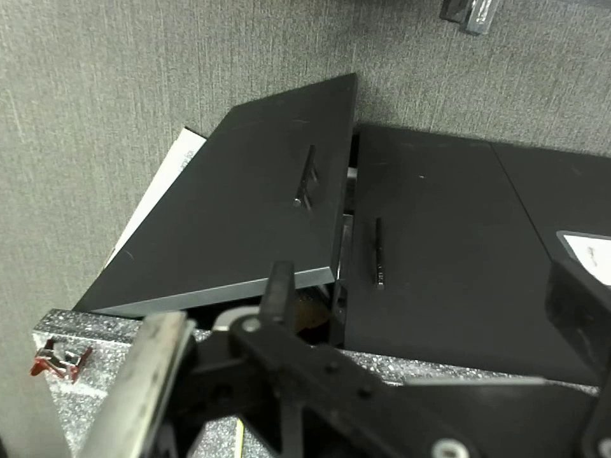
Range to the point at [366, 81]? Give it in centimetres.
116.0
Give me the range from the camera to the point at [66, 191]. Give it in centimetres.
144.9
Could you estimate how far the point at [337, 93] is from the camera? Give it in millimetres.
965
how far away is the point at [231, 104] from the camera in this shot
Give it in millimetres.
1238
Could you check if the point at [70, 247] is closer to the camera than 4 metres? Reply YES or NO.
YES
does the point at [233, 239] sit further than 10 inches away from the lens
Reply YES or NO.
YES
